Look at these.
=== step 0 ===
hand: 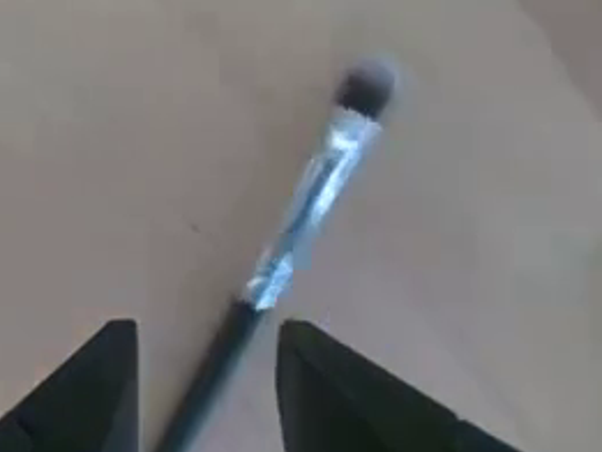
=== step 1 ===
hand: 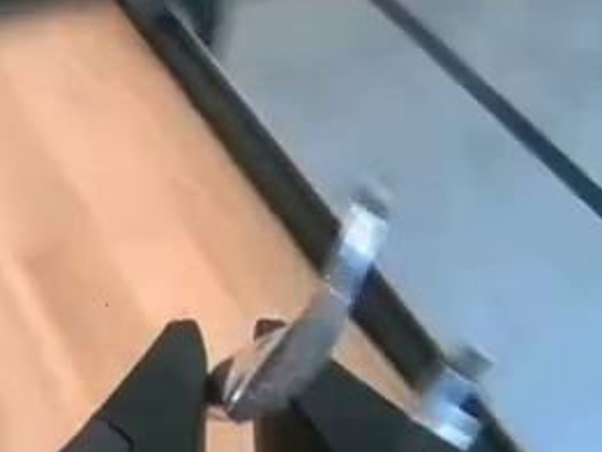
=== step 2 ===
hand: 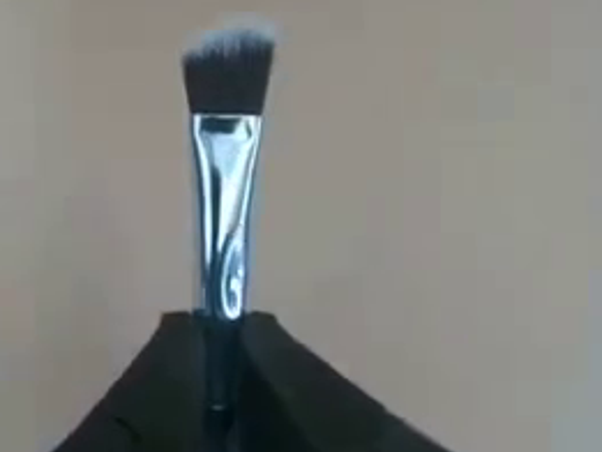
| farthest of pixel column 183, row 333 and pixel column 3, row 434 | pixel column 3, row 434 |
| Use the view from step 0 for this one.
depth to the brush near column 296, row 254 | 157 millimeters |
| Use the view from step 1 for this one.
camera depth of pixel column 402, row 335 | 422 millimeters |
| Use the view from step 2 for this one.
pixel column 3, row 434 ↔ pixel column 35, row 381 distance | 13 millimeters |
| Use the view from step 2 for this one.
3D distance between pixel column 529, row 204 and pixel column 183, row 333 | 141 millimeters |
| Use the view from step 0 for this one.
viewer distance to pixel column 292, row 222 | 155 millimeters |
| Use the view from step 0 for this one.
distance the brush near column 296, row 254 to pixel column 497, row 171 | 43 millimeters |
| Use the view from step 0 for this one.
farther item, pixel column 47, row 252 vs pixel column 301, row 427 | pixel column 47, row 252 |
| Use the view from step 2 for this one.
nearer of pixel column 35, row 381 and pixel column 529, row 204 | pixel column 35, row 381 |
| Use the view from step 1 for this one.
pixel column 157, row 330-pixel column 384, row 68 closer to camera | pixel column 157, row 330 |
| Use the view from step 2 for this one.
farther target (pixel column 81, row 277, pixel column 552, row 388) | pixel column 552, row 388 |
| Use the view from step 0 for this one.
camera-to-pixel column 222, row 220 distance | 153 millimeters |
